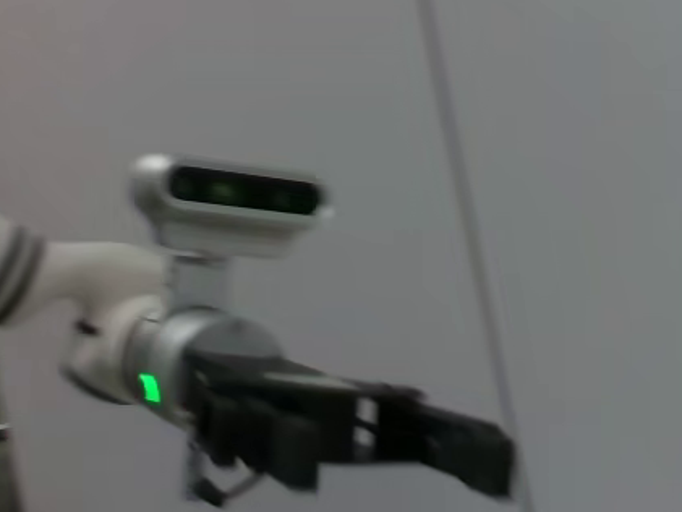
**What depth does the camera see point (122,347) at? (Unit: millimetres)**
575 mm.

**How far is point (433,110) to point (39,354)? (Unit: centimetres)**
37.4 cm.

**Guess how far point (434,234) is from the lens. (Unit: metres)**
0.827 m.

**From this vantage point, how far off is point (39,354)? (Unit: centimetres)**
77.0 cm.

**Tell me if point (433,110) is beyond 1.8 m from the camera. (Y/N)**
N.

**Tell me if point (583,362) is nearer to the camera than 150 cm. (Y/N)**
Y.

